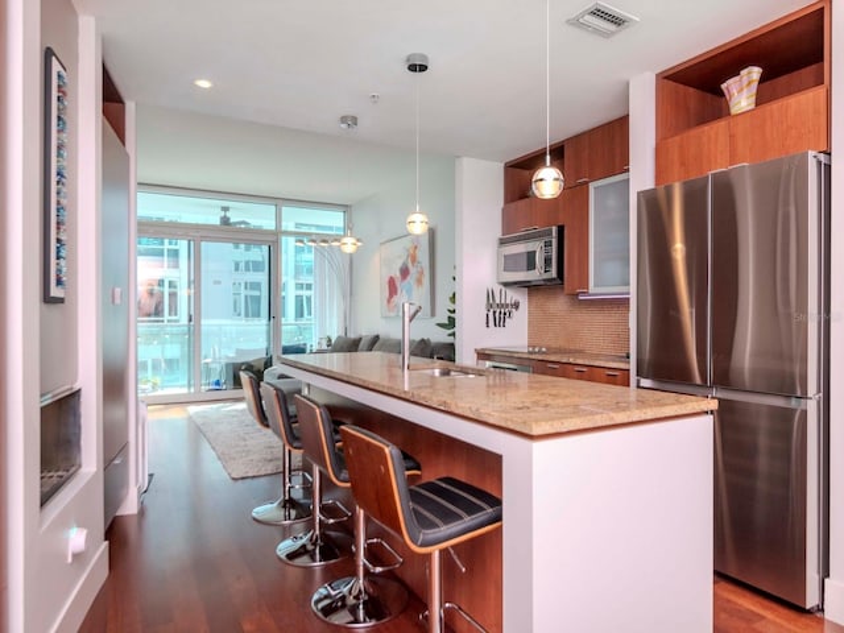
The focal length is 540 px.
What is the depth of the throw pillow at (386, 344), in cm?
666.0
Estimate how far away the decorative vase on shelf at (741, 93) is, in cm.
275.8
